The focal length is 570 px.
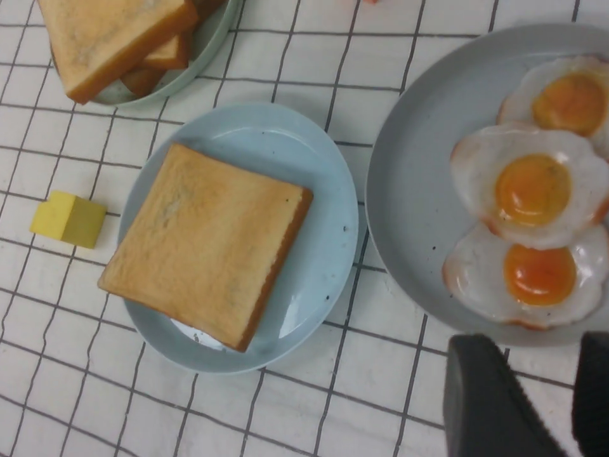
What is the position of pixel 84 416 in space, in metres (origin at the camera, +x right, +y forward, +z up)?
(-0.166, 0.434, -0.142)

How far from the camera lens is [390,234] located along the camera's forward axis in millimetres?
362

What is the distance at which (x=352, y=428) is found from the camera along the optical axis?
0.350 m

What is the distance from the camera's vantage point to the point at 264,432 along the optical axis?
0.372 m

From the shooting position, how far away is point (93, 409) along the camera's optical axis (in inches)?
16.99

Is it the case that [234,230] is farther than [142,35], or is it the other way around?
[142,35]

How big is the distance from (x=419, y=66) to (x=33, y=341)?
37.1 cm

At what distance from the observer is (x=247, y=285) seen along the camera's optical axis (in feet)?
1.243

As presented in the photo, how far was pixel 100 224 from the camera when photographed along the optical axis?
472mm

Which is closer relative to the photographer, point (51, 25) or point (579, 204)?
point (579, 204)

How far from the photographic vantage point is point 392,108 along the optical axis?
369 mm

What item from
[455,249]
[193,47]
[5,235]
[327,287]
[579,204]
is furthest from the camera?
[5,235]

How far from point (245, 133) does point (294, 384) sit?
0.188 meters

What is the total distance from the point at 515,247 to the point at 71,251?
1.148 ft

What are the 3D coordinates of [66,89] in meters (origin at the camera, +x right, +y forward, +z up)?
(-0.182, 0.446, 0.106)

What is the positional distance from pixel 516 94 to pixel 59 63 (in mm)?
343

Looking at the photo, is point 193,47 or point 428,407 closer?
point 428,407

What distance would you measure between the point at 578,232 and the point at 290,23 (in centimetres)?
26.3

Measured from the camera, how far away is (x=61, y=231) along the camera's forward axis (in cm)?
44.2

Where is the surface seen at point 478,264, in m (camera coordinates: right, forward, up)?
(0.102, 0.337, -0.021)

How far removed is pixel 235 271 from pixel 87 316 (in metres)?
0.152

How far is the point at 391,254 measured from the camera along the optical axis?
0.356 metres

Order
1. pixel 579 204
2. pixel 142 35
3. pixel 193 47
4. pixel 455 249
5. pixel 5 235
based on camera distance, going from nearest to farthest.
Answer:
pixel 579 204, pixel 455 249, pixel 142 35, pixel 193 47, pixel 5 235
